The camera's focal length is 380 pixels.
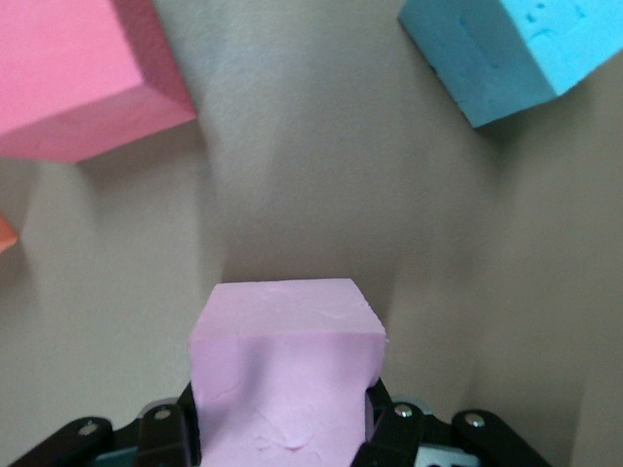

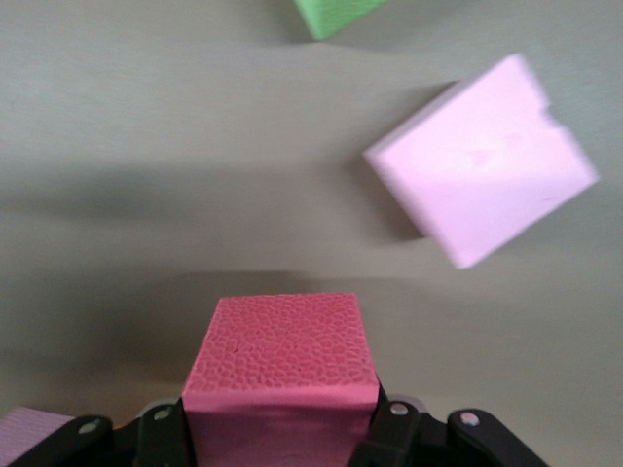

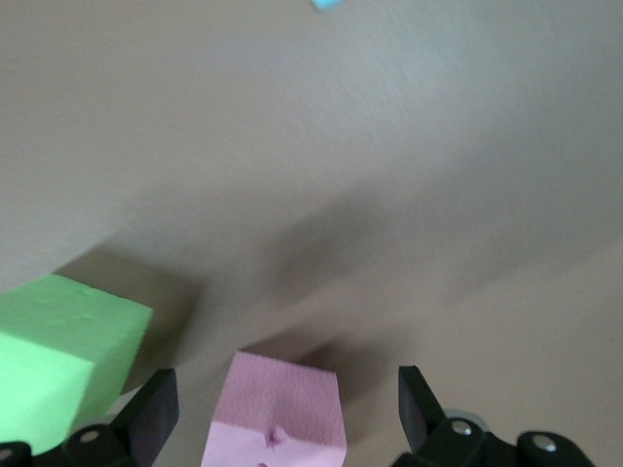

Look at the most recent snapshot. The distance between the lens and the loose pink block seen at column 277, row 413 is 17.5cm.
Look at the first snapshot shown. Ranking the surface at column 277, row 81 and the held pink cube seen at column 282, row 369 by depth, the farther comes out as the surface at column 277, row 81.
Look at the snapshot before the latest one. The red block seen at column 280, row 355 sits 12.5cm from the camera.
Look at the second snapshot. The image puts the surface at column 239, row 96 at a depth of 19.9cm.
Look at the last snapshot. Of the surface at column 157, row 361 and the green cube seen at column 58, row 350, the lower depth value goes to the green cube seen at column 58, row 350.
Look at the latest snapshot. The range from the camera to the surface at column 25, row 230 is 19.8cm.
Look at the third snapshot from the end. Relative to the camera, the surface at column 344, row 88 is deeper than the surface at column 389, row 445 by 7.7cm.
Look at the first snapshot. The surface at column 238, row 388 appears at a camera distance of 11.6cm.
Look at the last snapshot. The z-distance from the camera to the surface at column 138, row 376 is 21.5cm.
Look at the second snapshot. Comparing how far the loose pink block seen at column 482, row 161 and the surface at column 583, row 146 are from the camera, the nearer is the loose pink block seen at column 482, row 161.
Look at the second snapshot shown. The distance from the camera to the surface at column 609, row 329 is 22.0cm.
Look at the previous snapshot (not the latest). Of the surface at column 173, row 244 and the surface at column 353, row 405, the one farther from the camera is the surface at column 173, row 244.
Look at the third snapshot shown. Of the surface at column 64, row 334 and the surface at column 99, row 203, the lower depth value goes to the surface at column 64, row 334.
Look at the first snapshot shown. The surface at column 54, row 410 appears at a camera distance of 18.2cm.
